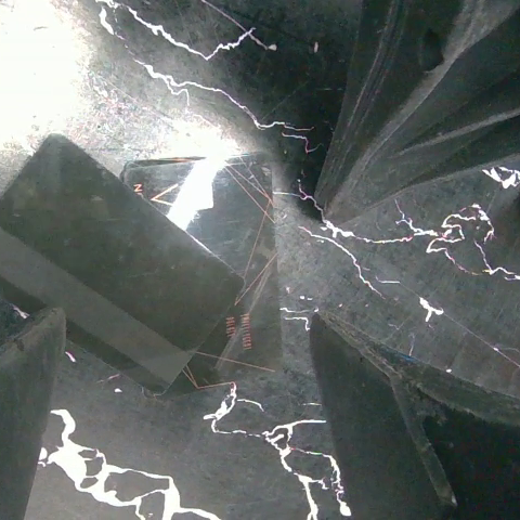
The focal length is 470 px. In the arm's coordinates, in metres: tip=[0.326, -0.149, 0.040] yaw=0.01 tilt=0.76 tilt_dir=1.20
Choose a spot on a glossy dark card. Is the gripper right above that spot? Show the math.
Glossy dark card: at (74, 248)
Going straight down, the gripper lands at: (165, 303)
Offset right in the image ≈ -0.031 m
Offset up in the image ≈ 0.021 m
Image right, in the arm's axes = (cos(yaw), sin(yaw)) = (cos(0.01), sin(0.01)) = (1.000, 0.010)
Image up, in the arm's axes = (-sin(yaw), cos(yaw)) = (-0.010, 1.000)
Move = offset right × image right + offset up × image up = -0.031 × (1.000, 0.010) + 0.021 × (-0.010, 1.000) = (-0.031, 0.021) m
Goal = tip + move = (0.326, -0.149) + (-0.031, 0.021) = (0.295, -0.128) m
Length of the move = √((-0.031)² + 0.021²) = 0.037 m
Lined up (within 0.02 m)? 0.037 ≥ 0.02, so no
